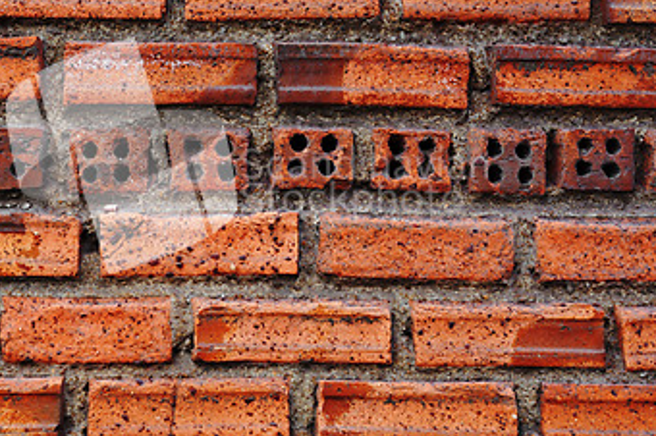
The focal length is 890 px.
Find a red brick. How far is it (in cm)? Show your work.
Pixel: (415, 413)
Endpoints: (317, 411), (516, 415)
Span in pixels = sqrt((516 - 317)**2 + (415 - 411)**2) = 199 px
Actual span ~ 17.1 cm
Distance = focal length * actual span / span in pixels = 890 * 17.1 / 199 = 76.5 cm
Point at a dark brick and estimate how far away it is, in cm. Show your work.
Pixel: (593, 159)
Endpoints: (550, 159), (633, 161)
Span in pixels = sqrt((633 - 550)**2 + (161 - 159)**2) = 83 px
Actual span ~ 7.3 cm
Distance = focal length * actual span / span in pixels = 890 * 7.3 / 83 = 78.3 cm
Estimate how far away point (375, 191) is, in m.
0.780
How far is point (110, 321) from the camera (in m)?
0.764
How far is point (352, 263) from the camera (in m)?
0.772
